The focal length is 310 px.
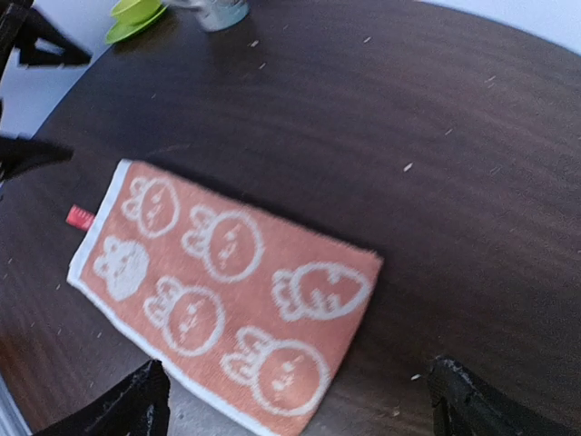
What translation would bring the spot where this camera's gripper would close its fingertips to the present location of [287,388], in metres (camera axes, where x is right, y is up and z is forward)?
(-0.006, -0.049, 0.073)

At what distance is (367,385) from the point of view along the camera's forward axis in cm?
16.8

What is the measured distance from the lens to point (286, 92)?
0.940ft

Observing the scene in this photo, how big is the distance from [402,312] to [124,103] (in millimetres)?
403

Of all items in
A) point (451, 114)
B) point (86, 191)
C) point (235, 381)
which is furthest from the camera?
point (86, 191)

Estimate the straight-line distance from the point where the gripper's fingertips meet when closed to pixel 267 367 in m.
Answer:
0.092

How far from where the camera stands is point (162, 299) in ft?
0.671

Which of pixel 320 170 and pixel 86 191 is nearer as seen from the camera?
pixel 320 170

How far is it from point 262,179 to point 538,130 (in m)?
0.256

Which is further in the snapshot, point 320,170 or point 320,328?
point 320,170

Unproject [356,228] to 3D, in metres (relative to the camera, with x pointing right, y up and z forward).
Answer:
(0.043, -0.009, 0.214)

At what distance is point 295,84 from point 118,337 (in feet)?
0.934

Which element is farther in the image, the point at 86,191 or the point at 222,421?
the point at 86,191

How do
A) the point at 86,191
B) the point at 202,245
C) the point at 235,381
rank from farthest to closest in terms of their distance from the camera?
the point at 86,191, the point at 202,245, the point at 235,381

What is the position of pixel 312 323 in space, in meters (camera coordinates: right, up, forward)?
(0.011, -0.065, 0.179)

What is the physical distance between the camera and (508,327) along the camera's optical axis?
0.527 feet

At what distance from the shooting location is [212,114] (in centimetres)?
29.5

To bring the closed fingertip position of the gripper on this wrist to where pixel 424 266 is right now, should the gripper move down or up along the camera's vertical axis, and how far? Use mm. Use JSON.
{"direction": "up", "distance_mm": 21}

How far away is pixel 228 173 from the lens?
0.257 metres

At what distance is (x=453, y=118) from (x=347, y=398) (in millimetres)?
235

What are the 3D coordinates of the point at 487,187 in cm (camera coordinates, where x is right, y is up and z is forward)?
(14.8, 2.2, 20.4)

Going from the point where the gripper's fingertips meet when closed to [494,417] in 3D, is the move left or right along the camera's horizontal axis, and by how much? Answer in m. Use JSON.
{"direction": "right", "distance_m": 0.047}

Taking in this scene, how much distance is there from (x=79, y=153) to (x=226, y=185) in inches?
9.70

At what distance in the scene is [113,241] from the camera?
23.5 cm

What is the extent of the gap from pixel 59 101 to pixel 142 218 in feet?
1.401

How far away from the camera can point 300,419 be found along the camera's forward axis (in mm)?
155

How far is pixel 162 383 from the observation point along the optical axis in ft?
0.291
